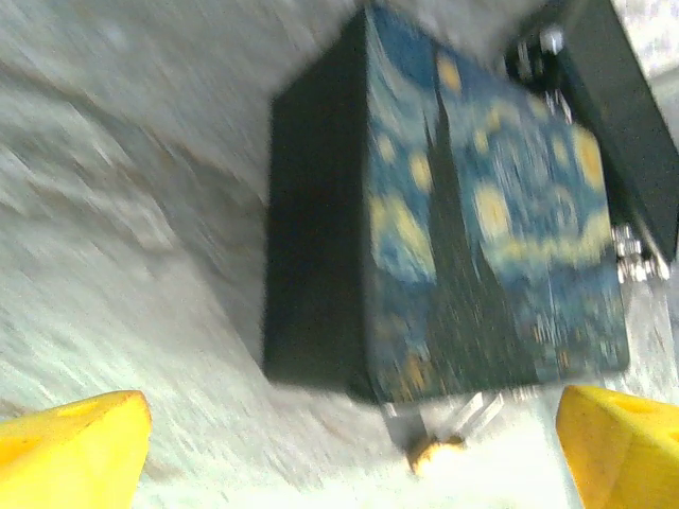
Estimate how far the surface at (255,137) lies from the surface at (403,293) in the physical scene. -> 5.1 inches
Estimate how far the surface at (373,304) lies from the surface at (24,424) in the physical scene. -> 4.2 inches
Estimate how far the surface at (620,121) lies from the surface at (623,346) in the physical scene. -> 10.0 inches
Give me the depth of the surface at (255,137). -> 9.2 inches
